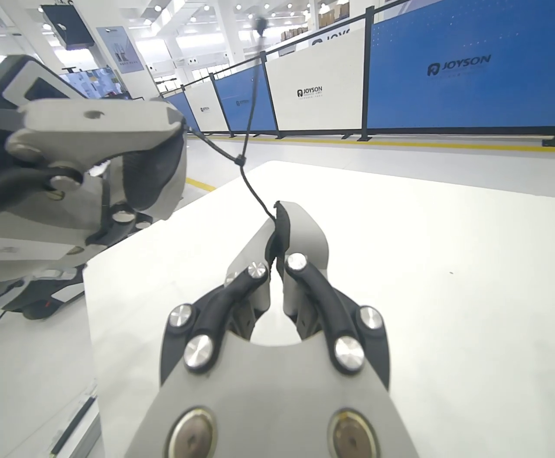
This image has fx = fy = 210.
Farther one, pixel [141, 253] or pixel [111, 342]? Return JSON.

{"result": "pixel [141, 253]"}

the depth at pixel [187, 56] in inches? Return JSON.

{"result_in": 181.6}

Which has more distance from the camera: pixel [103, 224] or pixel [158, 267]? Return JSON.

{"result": "pixel [158, 267]"}

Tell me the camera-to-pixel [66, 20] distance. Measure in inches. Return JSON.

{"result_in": 127.6}

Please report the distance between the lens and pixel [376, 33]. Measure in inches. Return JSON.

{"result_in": 67.9}

